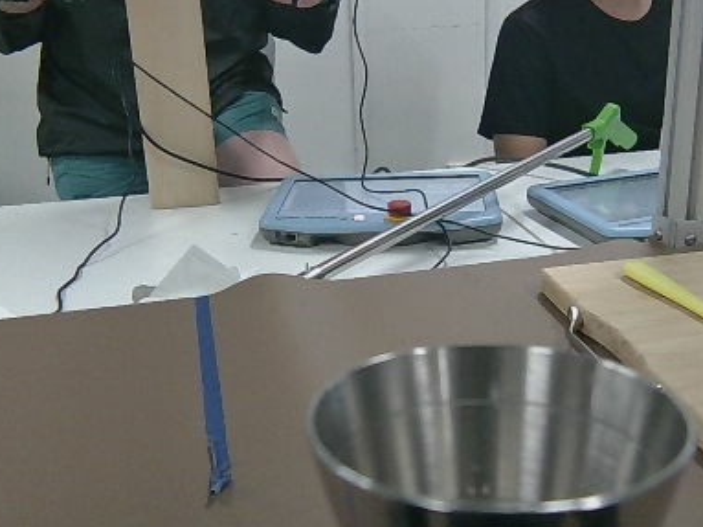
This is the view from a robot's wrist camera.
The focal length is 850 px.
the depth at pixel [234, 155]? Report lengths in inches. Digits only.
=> 58.6
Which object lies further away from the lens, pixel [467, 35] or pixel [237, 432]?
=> pixel [467, 35]
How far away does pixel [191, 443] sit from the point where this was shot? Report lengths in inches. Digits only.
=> 17.6
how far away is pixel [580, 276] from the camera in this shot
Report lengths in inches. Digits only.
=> 22.9
